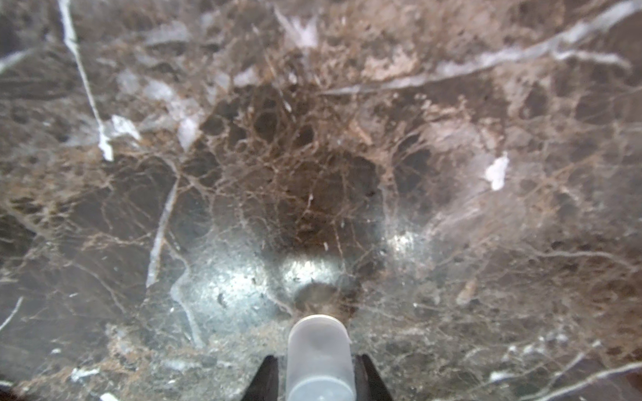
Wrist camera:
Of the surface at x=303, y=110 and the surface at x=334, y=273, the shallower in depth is the surface at x=303, y=110.
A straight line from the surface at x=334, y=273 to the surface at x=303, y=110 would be 58 mm long.
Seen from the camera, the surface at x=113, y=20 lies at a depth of 68 mm.
